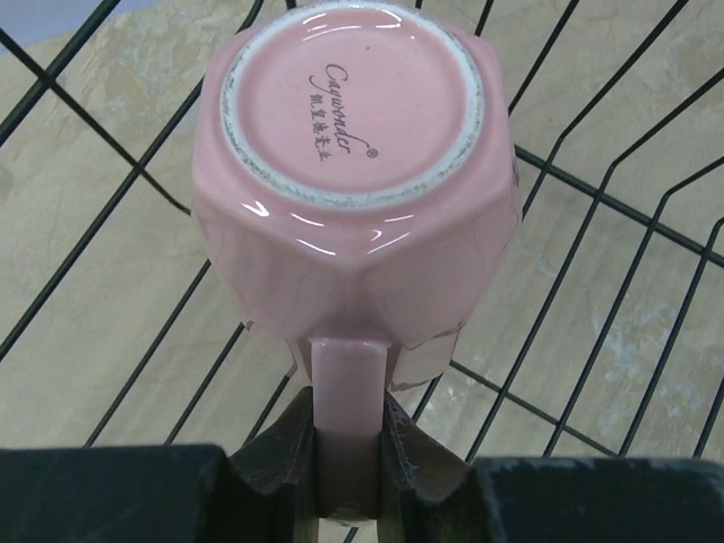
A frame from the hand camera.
1. Along the viewing direction, how far away is point (x=220, y=170)? I need it in centimeters. Number only.
8.8
2. Work out how far point (x=577, y=320) is from the camera's viewpoint. I need it in centimeters. Number only.
22.1
3. Now determine: the pink mug located at (x=355, y=170) or point (x=438, y=393), which is farther from the camera?
point (x=438, y=393)
4. What is the distance between the camera and point (x=507, y=354)? I need it in centimeters. Number only.
21.5
5. Compute the depth of point (x=550, y=369) in camera coordinates. I need it in centimeters. Number only.
21.5
6. In this picture, how far from the camera is point (x=646, y=414)? I need it in centimeters. Number only.
21.3
